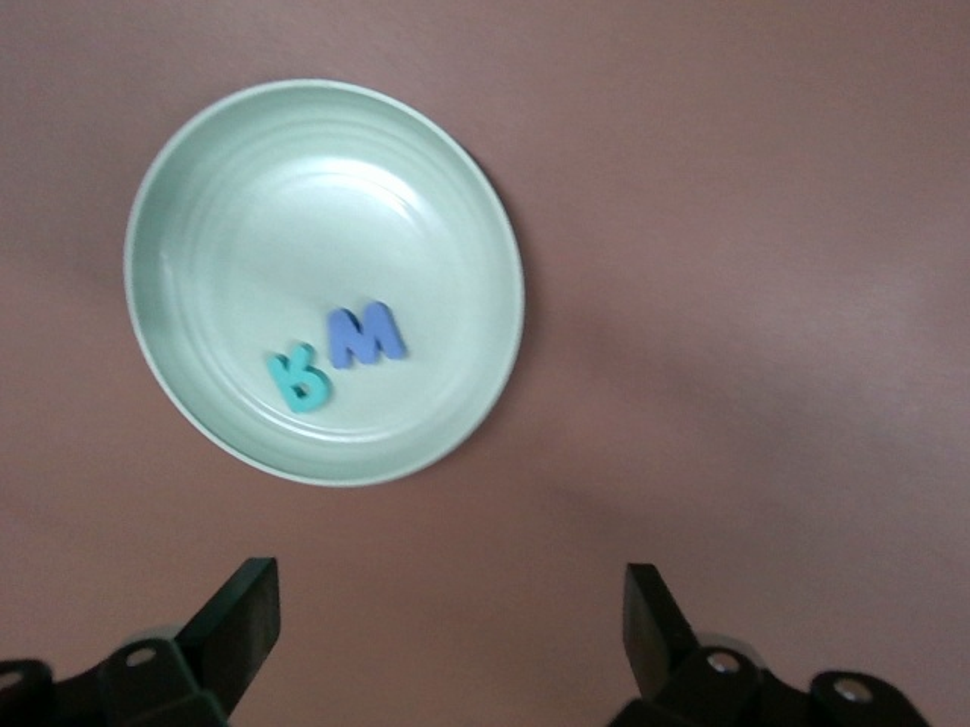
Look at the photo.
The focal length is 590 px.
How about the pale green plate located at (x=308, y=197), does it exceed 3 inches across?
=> Yes
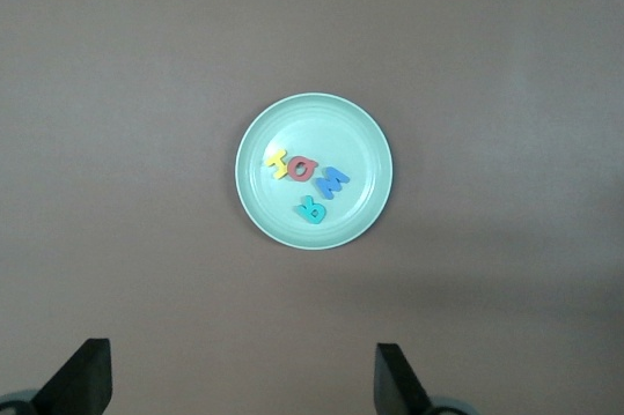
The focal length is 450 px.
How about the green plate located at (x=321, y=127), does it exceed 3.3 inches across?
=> Yes
